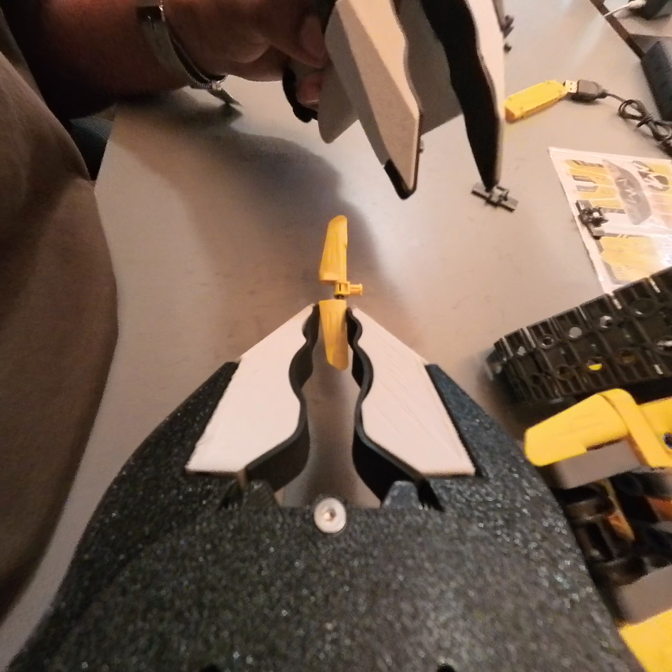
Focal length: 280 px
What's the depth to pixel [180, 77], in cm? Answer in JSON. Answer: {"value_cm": 21.0}
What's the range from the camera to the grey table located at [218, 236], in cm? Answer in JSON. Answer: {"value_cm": 19.4}
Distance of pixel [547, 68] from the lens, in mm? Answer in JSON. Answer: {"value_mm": 323}
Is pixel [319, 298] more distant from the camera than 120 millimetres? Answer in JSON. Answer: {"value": true}
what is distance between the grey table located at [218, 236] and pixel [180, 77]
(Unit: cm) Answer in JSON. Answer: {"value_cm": 13.0}
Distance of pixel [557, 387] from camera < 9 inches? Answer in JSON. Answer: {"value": true}
